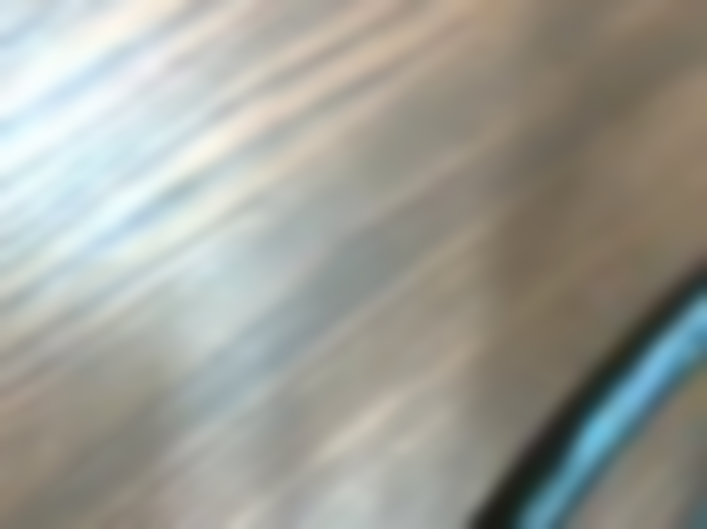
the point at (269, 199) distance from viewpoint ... 9.7 inches
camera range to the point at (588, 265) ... 10.5 inches
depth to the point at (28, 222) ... 9.1 inches
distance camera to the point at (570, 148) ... 10.6 inches
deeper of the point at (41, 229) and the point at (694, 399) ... the point at (694, 399)
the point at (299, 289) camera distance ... 9.7 inches
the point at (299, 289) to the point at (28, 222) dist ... 2.4 inches
